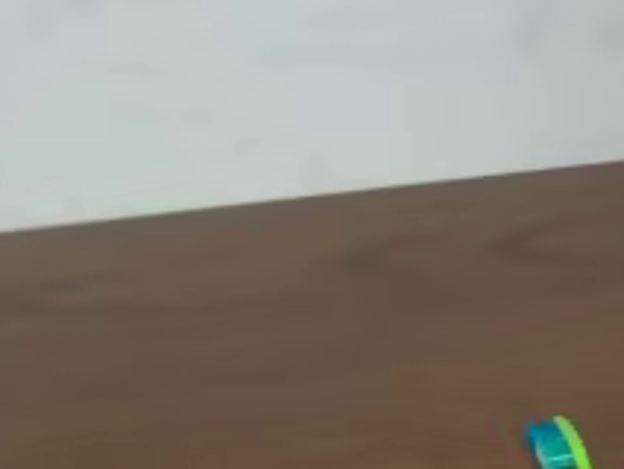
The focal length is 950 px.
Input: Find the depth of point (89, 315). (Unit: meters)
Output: 0.545 m
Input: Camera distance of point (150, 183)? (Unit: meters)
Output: 0.644 m
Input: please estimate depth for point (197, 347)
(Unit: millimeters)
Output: 492 mm
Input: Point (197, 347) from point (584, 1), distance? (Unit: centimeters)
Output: 30.6 cm
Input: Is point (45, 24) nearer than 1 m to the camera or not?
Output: Yes
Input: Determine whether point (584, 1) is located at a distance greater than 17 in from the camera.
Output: Yes
